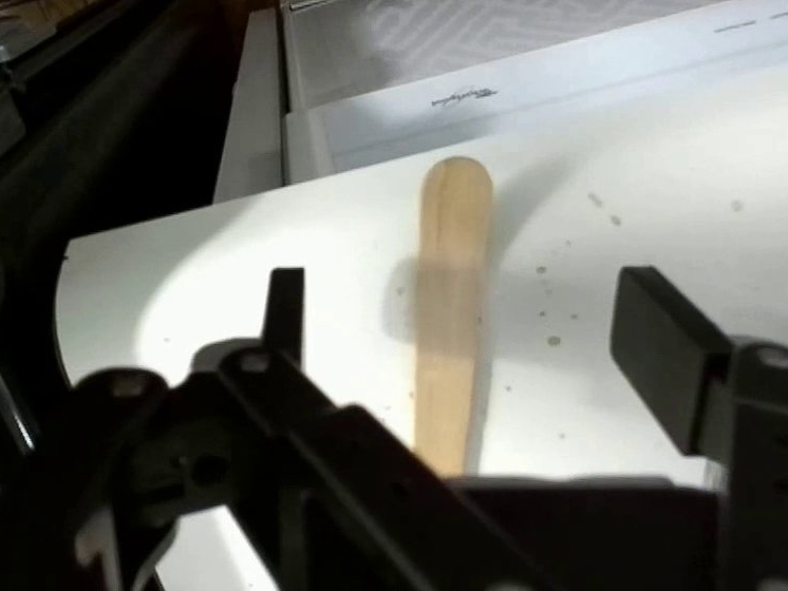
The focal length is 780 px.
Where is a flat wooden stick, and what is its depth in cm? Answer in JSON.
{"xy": [450, 294], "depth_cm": 18.9}
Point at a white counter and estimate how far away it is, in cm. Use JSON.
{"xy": [758, 211], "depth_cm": 18.5}
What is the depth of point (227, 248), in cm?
19.1
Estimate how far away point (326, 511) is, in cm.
8.9
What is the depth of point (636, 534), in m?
0.09
